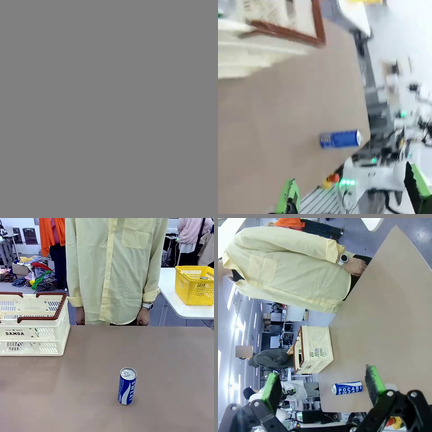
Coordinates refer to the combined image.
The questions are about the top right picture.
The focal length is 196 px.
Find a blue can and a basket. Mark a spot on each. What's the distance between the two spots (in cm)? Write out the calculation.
Blue can: at (339, 139), depth ~ 60.7 cm
Basket: at (231, 37), depth ~ 16.5 cm
Offset in the image plane ~ 15.9 cm
Depth offset = 60.7 - 16.5 = 44.2 cm
Total distance = sqrt(offset in the image plane**2 + depth offset**2) = sqrt(15.9**2 + 44.2**2) = 47.0 cm
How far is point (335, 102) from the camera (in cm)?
76.1
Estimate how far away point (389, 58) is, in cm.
401.0
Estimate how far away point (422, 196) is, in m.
0.103
